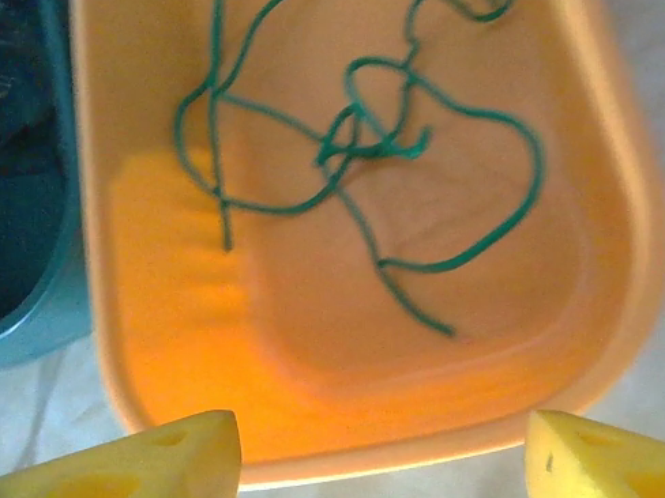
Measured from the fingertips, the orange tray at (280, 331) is 12.5 centimetres away.
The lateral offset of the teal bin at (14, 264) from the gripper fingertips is 19.4 centimetres left.
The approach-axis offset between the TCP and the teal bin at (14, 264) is 18.0 centimetres.
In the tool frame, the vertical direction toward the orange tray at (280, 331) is down.
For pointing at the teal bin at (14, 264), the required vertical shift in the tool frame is down.
